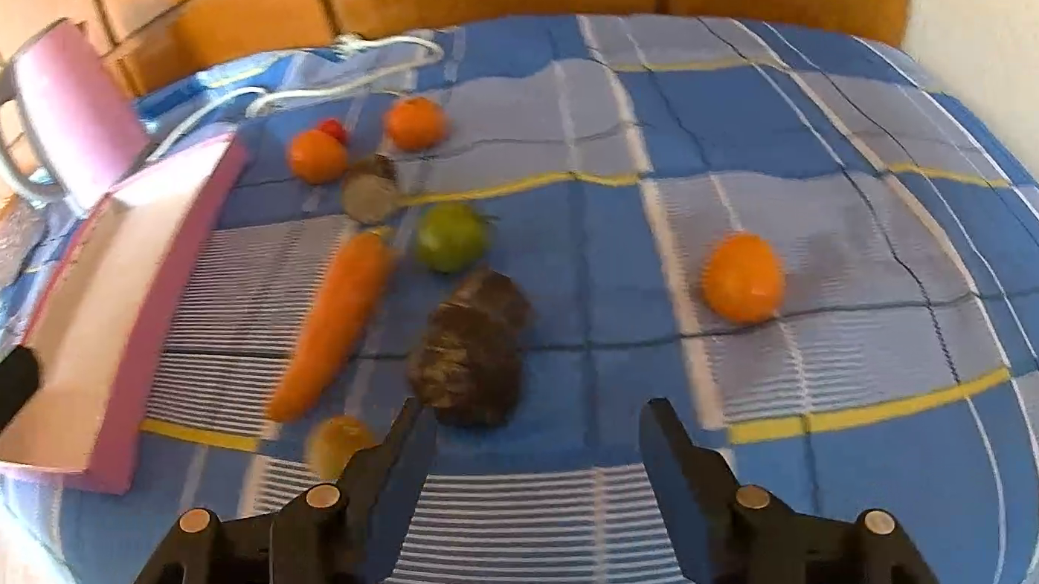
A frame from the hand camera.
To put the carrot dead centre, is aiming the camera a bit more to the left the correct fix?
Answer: yes
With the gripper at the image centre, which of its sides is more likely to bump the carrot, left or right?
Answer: left
